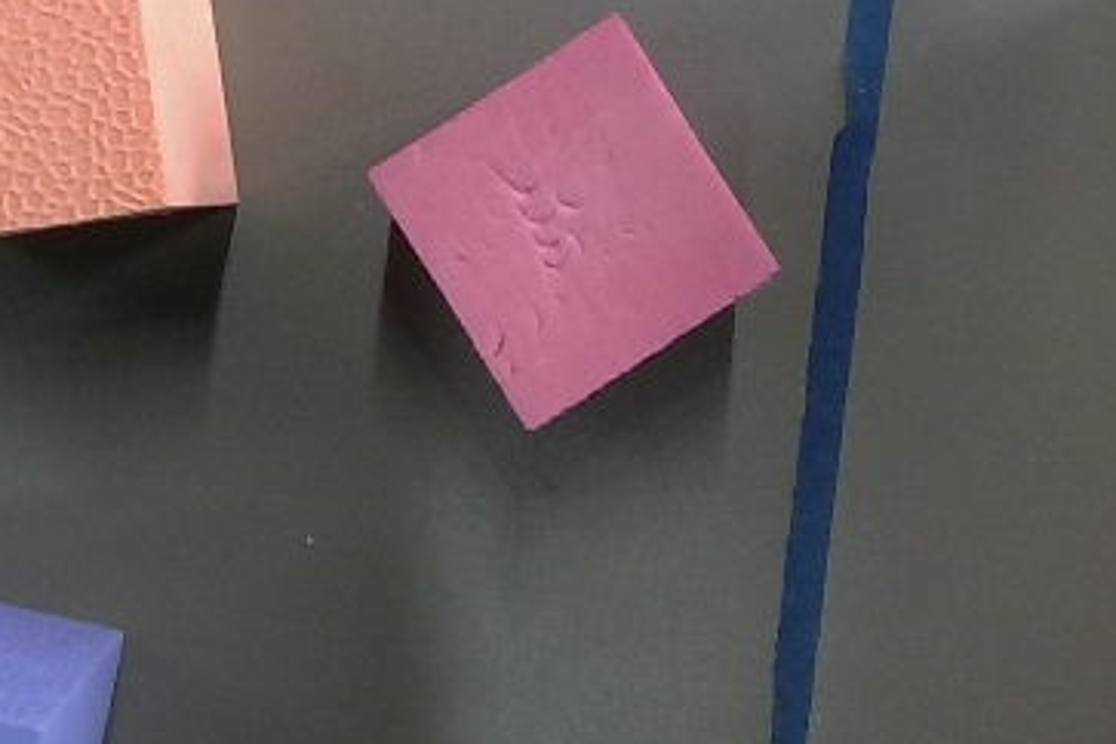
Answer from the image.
Prompt: In the real world, how wide is the dark pink cube at pixel (573, 216) (millimeters)? Reply in plain English.
Response: That'd be about 59mm.

Prompt: How far does the orange cube at pixel (35, 75) lie from the point of view of this shot (millimeters)? Reply in plain English.
Response: Maybe 285mm.

